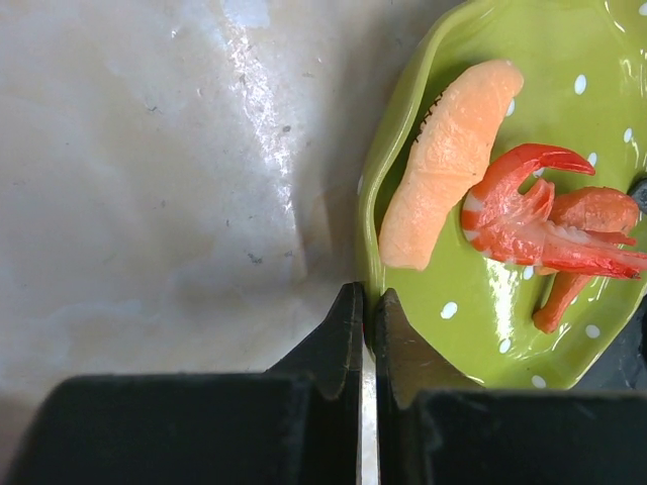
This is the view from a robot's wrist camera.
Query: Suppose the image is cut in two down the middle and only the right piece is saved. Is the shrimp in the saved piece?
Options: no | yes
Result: yes
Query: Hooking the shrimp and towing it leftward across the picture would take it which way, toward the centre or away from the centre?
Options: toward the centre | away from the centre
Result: toward the centre
